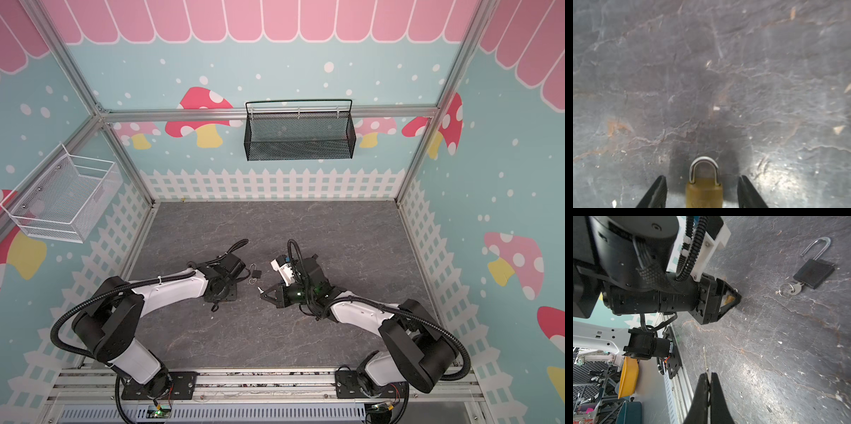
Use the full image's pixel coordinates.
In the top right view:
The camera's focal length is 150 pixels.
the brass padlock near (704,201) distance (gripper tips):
1 centimetre.
